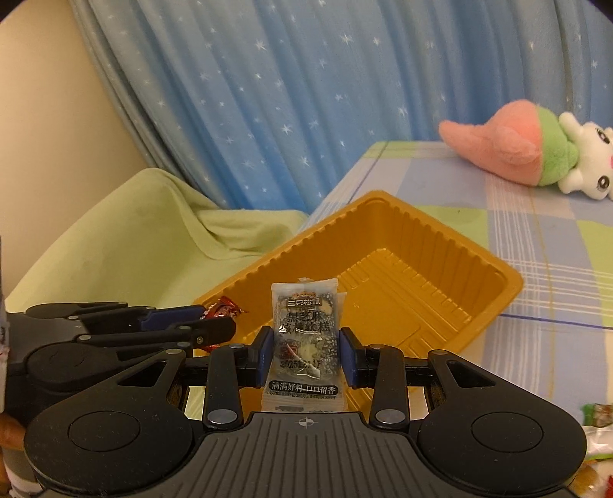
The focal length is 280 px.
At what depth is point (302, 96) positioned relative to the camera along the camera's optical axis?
26.85 inches

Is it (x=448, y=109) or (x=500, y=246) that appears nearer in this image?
(x=500, y=246)

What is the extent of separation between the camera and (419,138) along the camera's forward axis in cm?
60.7

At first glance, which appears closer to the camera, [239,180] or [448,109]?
[448,109]

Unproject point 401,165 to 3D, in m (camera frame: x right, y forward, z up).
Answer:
(0.184, 0.507, 0.192)

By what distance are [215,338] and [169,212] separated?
1.011 m

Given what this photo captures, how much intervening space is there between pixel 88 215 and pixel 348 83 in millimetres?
1001

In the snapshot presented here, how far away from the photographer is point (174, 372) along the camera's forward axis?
7.4cm

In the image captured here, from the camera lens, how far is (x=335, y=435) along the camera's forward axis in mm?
52

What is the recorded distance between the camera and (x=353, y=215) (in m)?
0.332

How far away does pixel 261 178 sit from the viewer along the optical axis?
102.2cm

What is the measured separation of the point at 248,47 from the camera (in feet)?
1.939

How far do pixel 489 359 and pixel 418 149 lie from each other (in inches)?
18.79

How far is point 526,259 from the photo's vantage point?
0.871 feet

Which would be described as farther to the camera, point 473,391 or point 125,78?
point 125,78

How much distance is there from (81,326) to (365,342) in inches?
9.64

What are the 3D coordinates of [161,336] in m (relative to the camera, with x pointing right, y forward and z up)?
(-0.079, 0.140, -0.039)
